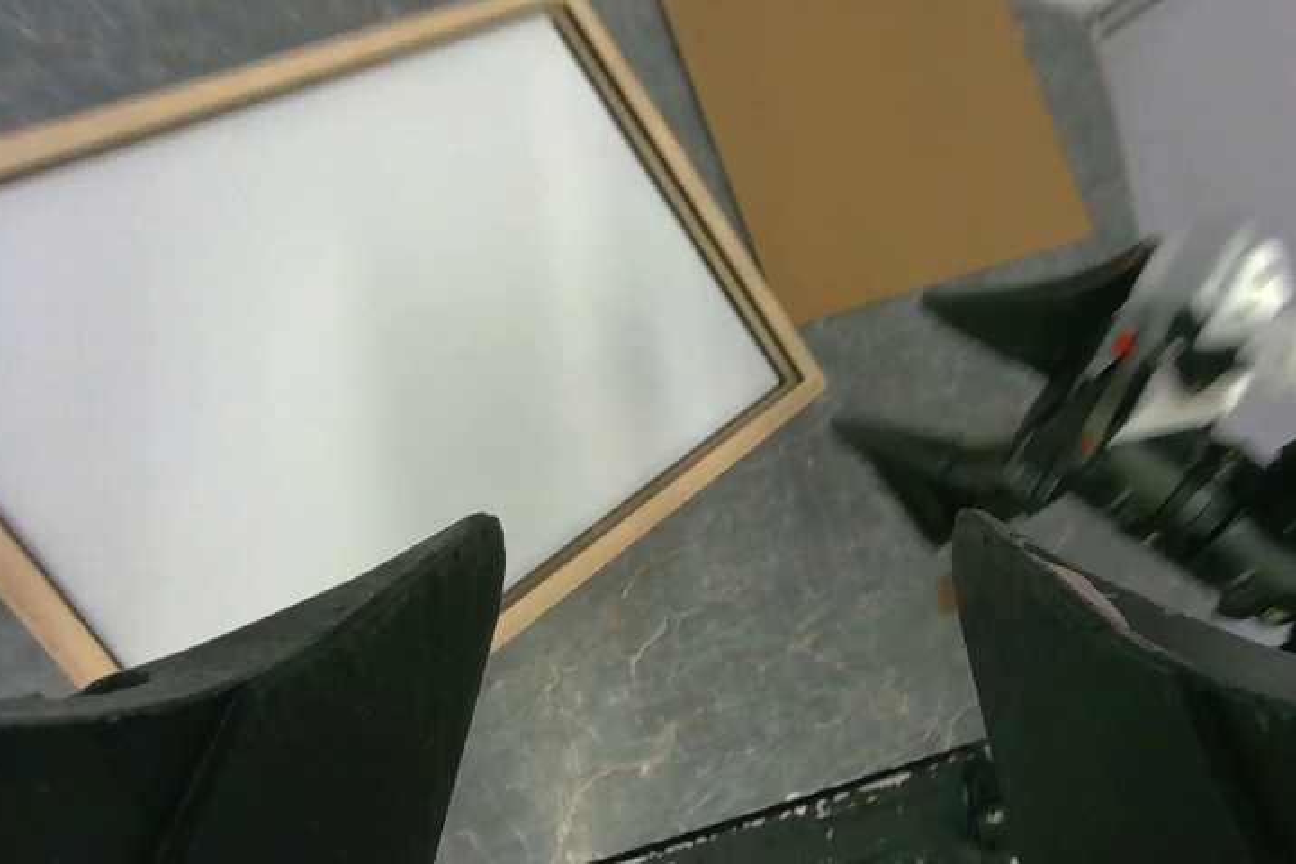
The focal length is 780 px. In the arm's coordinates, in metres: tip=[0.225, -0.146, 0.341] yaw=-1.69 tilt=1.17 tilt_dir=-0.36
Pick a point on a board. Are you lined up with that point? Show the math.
Board: at (369, 305)
Spot straight below the gripper: (444, 588)
Gap right in the image ≈ -0.053 m
Gap up in the image ≈ 0.158 m
Image right, in the arm's axes = (cos(yaw), sin(yaw)) = (cos(-1.69), sin(-1.69)) = (-0.119, -0.993)
Image up, in the arm's axes = (-sin(yaw), cos(yaw)) = (0.993, -0.119)
Move = gap right × image right + gap up × image up = -0.053 × (-0.119, -0.993) + 0.158 × (0.993, -0.119) = (0.163, 0.034) m
Target = tip + move = (0.225, -0.146) + (0.163, 0.034) = (0.388, -0.112) m
Distance to move = √(0.163² + 0.034²) = 0.167 m
Lined up (within 0.02 m)? 0.167 ≥ 0.02, so no
